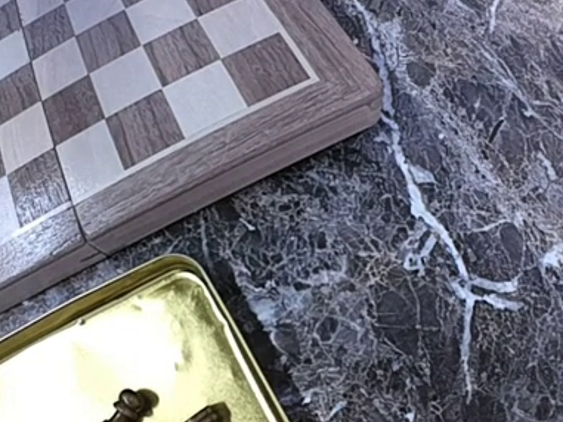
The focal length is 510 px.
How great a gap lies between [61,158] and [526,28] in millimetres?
262

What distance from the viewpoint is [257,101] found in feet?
0.703

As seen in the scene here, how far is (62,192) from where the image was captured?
21.0cm

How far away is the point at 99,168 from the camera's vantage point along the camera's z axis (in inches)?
8.34

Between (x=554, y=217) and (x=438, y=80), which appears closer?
(x=554, y=217)

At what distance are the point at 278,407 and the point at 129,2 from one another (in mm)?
212

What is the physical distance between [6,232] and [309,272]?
0.454 feet

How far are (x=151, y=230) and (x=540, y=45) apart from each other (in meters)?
0.236

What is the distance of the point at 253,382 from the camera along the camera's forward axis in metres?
0.201

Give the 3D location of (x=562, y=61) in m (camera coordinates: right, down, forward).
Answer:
(0.161, -0.088, 0.253)

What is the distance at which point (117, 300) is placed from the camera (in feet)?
0.707

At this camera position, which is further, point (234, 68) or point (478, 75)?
point (478, 75)

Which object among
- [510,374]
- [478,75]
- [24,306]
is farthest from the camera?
[478,75]

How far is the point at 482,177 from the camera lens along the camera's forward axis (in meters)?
0.231

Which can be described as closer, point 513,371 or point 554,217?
point 513,371

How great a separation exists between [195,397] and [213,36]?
0.539ft

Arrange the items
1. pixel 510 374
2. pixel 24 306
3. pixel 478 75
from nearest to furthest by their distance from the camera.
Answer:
pixel 510 374
pixel 24 306
pixel 478 75

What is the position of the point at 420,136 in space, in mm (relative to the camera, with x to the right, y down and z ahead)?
(68, -37, 240)

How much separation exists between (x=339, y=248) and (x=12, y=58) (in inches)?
7.89

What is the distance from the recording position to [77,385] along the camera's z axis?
0.667 feet

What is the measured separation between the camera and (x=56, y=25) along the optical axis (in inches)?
9.71

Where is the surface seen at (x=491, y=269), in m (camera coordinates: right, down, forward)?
(0.095, 0.025, 0.215)

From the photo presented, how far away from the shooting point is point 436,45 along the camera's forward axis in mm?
260
